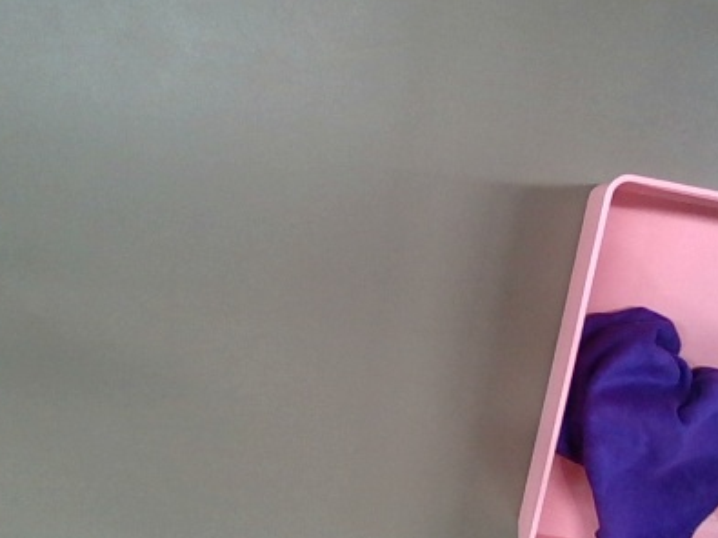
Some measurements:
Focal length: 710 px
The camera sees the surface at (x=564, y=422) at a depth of 54.9 cm.
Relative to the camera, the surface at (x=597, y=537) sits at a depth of 55.7 cm.
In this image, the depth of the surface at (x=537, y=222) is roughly 54.5 cm.
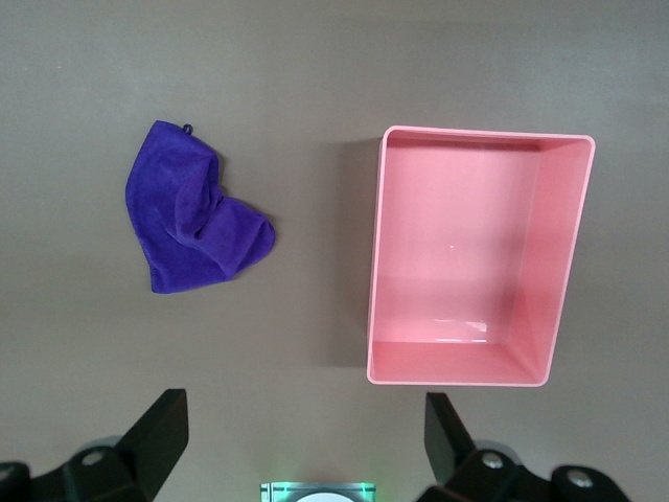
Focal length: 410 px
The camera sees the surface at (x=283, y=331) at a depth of 61.2 cm.
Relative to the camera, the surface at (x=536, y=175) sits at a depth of 56.1 cm.
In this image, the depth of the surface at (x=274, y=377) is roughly 63.2 cm.
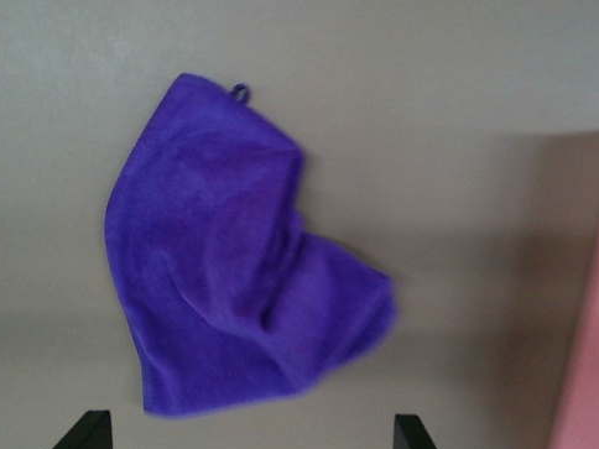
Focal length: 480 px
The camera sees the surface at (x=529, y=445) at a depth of 36.3 cm.
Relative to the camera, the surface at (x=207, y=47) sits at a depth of 30.9 cm.
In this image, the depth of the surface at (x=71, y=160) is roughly 31.9 cm.
